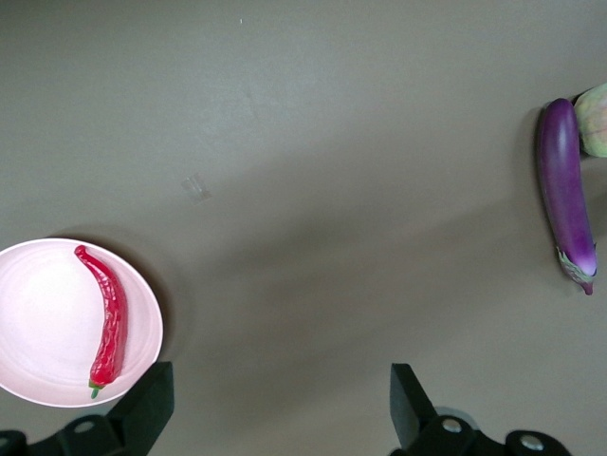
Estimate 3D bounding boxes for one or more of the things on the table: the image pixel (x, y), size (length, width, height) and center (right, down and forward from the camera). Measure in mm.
1. purple eggplant: [559, 153]; [230, 42, 35]; [301, -28, 424] mm

